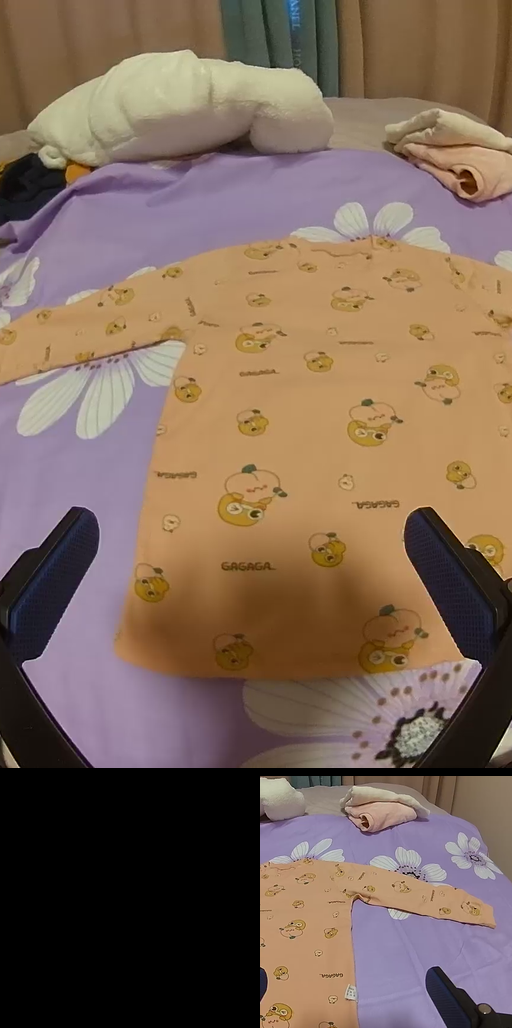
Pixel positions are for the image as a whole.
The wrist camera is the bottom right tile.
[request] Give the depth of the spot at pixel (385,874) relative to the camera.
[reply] 0.463 meters
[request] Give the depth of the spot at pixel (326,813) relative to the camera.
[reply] 0.664 meters
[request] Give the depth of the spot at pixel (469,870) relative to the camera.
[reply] 0.562 meters
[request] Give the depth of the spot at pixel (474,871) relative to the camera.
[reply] 0.565 meters
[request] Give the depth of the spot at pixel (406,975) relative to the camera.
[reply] 0.279 meters
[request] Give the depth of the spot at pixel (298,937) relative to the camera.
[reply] 0.298 meters
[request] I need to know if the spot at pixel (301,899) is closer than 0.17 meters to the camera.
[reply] no
